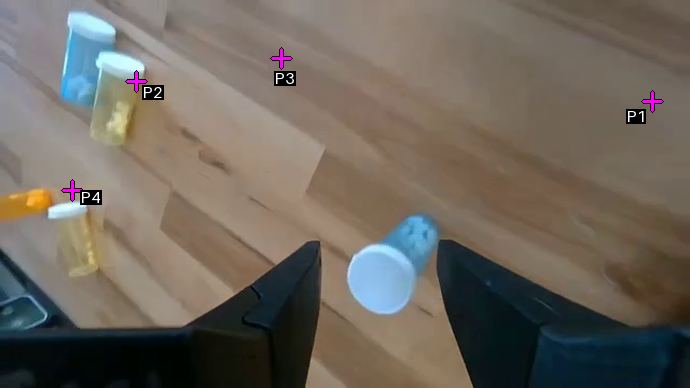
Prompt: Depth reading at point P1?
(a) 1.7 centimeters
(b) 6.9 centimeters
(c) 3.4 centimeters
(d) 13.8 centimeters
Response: d

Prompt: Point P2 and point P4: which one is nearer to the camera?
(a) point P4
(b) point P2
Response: b

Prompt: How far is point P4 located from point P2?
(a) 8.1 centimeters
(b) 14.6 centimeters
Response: b

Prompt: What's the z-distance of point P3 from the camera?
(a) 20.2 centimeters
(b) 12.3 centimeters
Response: a

